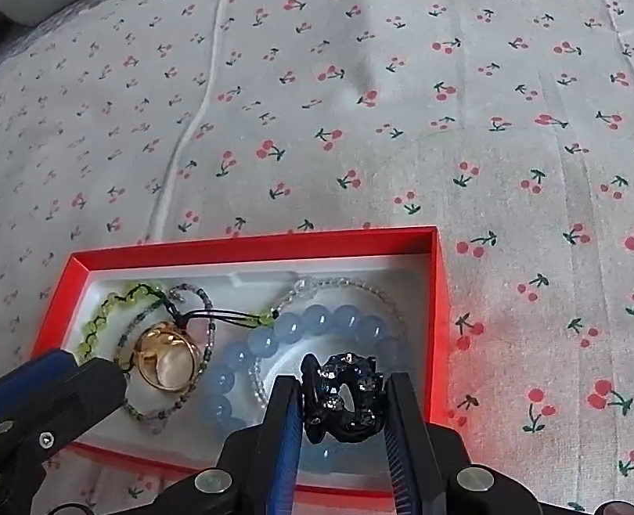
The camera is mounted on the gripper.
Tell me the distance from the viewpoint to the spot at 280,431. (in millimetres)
about 94mm

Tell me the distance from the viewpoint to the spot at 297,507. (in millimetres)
about 172mm

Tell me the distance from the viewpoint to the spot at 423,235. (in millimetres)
about 164mm

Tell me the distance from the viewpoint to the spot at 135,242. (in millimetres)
about 277mm

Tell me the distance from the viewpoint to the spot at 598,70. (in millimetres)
about 241mm

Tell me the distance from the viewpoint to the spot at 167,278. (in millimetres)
about 208mm

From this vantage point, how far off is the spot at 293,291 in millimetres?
about 186mm

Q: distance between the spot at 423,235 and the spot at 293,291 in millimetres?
about 55mm

